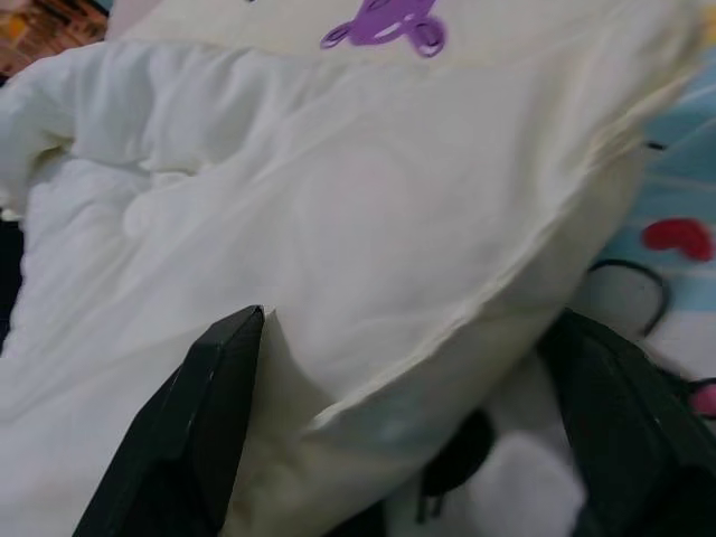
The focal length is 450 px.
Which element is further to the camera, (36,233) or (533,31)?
(36,233)

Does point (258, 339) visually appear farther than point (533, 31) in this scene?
No

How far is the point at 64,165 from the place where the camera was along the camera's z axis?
1.042ft

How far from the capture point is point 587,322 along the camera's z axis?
9.0 cm

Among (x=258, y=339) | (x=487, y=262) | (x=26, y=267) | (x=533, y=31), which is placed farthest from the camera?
(x=26, y=267)

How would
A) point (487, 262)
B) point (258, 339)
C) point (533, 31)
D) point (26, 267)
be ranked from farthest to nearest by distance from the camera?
point (26, 267)
point (533, 31)
point (258, 339)
point (487, 262)

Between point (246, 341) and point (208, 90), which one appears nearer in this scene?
point (246, 341)

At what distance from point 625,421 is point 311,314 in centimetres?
6.1

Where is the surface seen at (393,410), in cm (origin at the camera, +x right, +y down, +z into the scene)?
(0.7, 2.7, 8.3)

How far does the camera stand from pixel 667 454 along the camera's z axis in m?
0.064

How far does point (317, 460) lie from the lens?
0.282ft

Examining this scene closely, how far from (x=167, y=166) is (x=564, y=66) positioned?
0.694 feet

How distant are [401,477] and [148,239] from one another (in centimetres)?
19.2

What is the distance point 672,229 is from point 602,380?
46 millimetres

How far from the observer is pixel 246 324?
0.328 feet

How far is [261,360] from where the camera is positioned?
105mm

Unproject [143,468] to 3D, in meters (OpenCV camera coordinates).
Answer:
(-0.030, 0.029, 0.064)

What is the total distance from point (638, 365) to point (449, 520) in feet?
0.165

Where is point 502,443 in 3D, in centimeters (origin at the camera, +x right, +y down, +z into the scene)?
(3.1, 3.8, 9.4)

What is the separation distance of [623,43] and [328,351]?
8.3 centimetres

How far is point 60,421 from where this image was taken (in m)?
0.122

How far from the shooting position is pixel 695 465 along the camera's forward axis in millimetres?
62

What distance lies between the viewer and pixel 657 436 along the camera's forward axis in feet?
0.216
